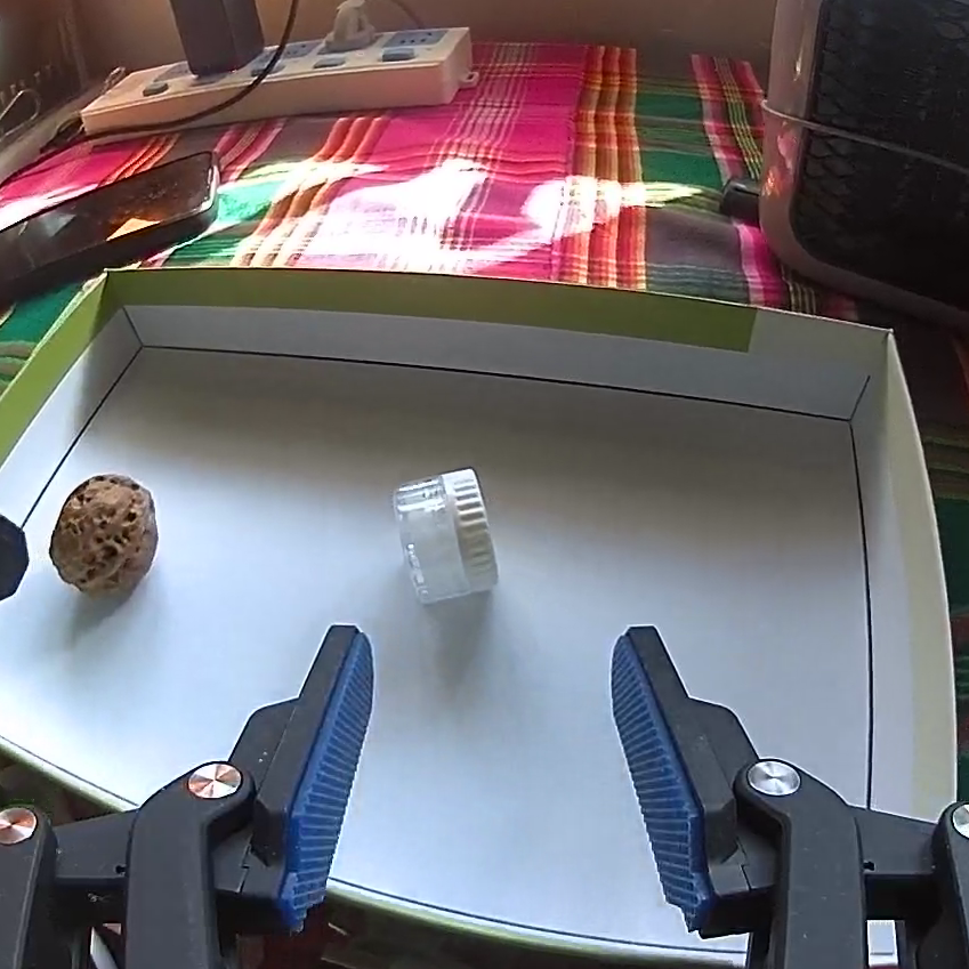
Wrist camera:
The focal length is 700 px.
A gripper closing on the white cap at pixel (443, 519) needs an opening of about 1.8 cm.
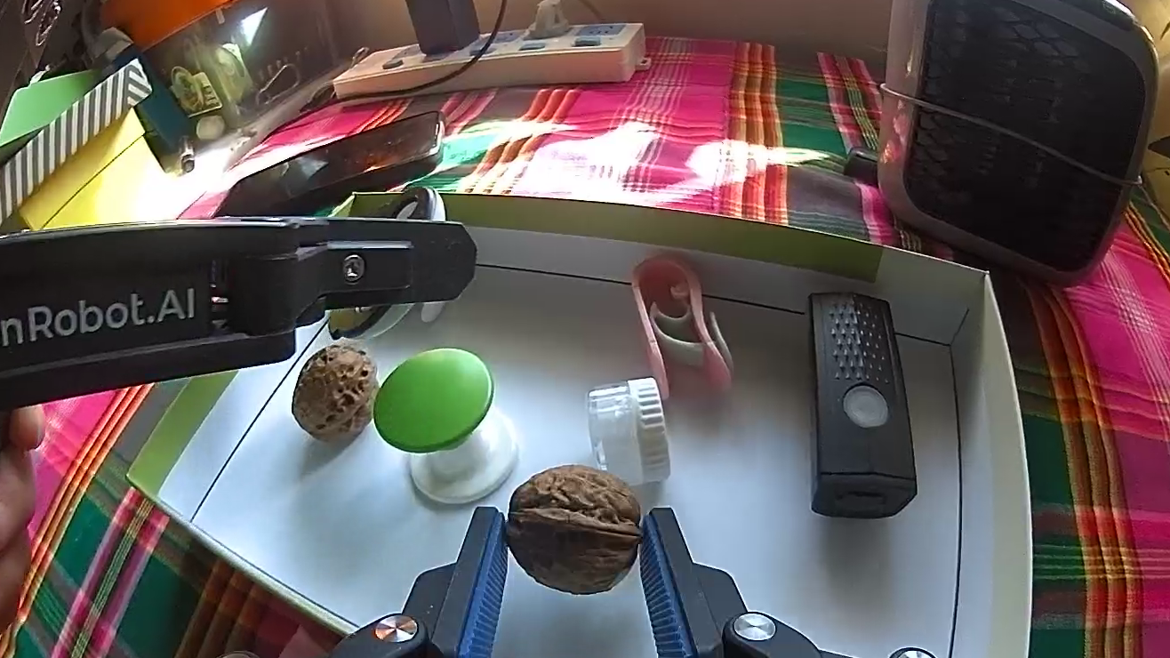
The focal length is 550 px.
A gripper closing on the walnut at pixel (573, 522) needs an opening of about 2.8 cm.
